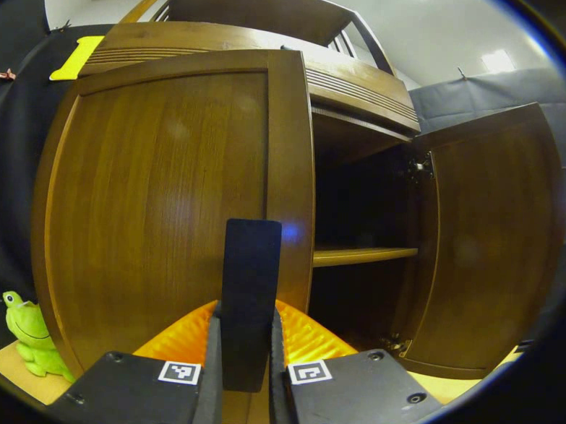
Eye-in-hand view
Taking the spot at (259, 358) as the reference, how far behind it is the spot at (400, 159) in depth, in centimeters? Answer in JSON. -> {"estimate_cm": 29.8}
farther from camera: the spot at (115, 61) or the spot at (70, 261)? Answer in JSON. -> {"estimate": "spot at (115, 61)"}
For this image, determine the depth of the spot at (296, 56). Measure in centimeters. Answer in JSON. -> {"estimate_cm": 16.5}
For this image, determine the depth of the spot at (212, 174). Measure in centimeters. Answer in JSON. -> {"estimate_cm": 15.7}
